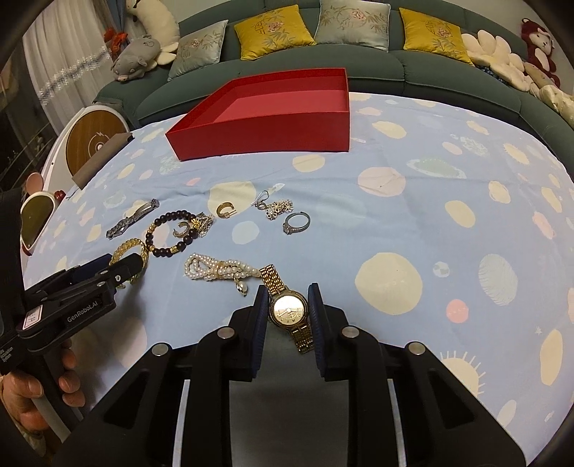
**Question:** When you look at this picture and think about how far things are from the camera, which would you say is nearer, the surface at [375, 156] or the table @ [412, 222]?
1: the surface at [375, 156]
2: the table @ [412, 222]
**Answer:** 2

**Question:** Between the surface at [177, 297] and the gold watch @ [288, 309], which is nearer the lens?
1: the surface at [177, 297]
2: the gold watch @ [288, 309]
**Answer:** 2

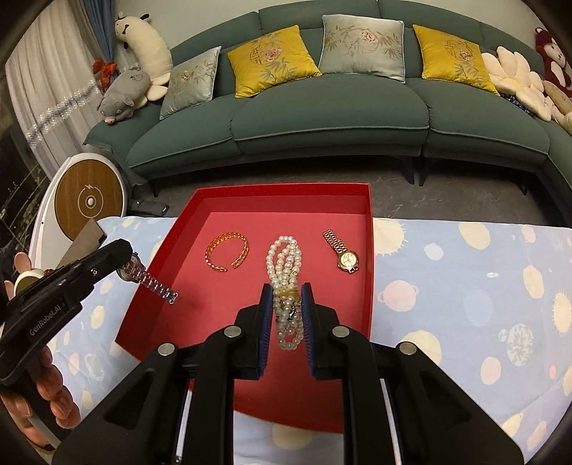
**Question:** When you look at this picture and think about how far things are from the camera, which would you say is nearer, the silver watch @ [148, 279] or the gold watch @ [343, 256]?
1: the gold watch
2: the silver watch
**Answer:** 2

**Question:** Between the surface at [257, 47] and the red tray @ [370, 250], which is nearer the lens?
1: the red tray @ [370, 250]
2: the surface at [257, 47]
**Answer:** 1

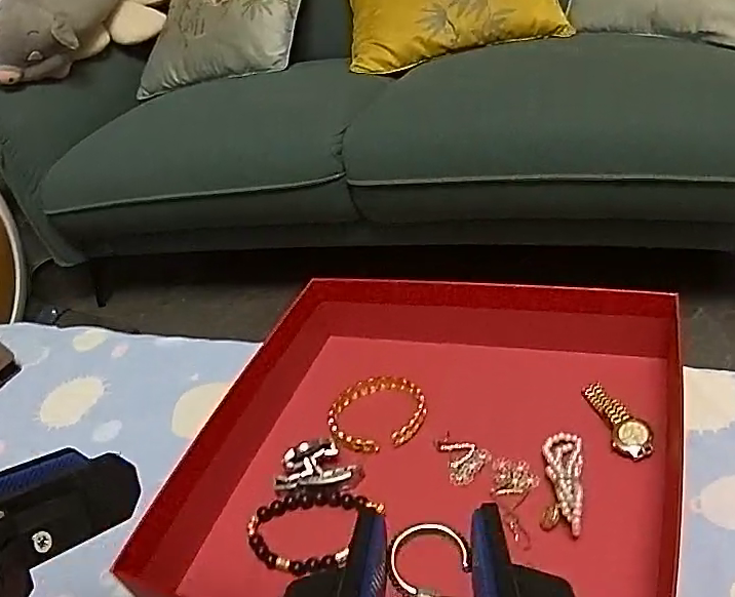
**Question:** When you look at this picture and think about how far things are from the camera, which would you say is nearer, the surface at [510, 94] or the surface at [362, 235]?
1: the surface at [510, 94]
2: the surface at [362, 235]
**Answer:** 1

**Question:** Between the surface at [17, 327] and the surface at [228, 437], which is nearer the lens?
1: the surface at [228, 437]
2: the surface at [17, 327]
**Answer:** 1

